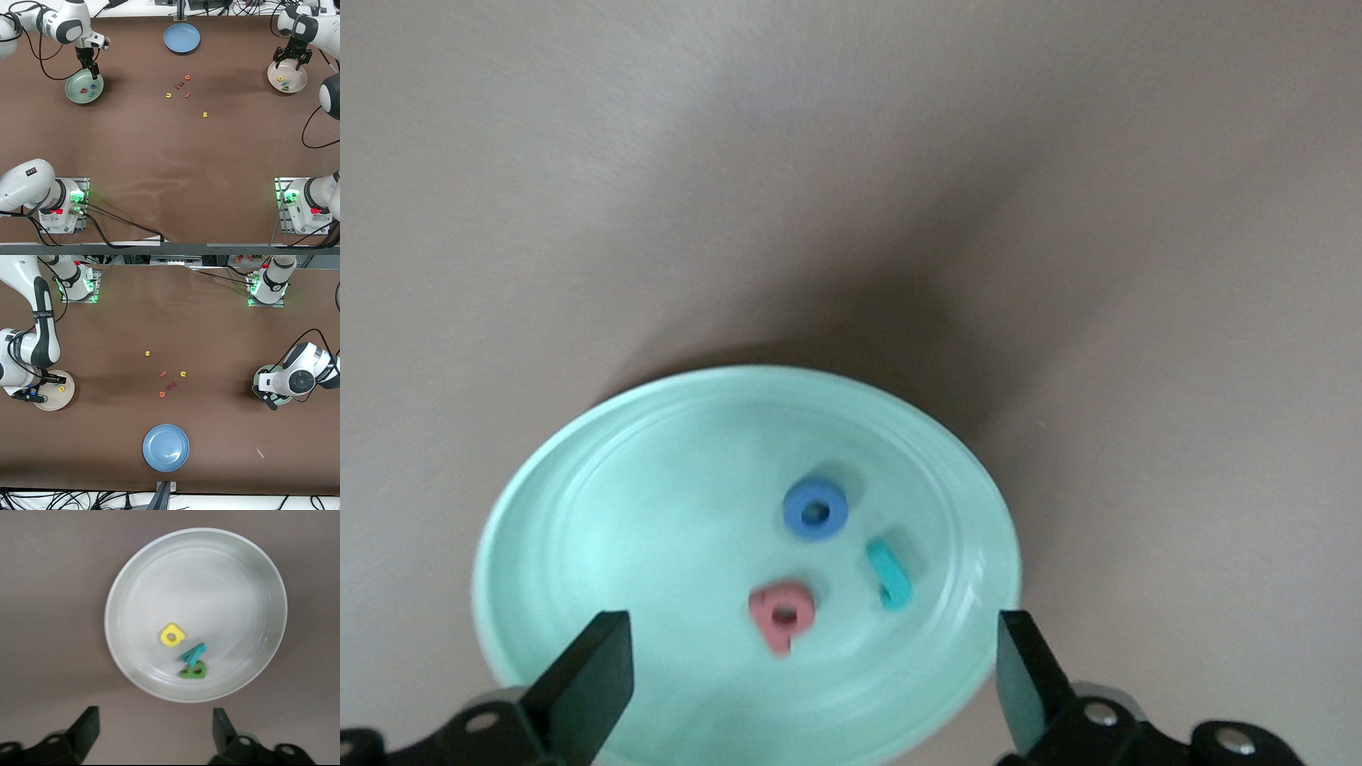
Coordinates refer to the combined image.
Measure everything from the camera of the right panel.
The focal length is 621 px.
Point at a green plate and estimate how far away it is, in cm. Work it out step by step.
Location: (580, 511)
Endpoints: (474, 565), (1019, 565)
Apparent span = 1019 - 474 = 545 px
Actual span ≈ 19.2 cm
Distance = focal length × actual span / apparent span = 621 × 19.2 / 545 = 21.9 cm
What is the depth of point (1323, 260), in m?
0.229
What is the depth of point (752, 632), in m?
0.259
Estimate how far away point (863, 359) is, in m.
0.223
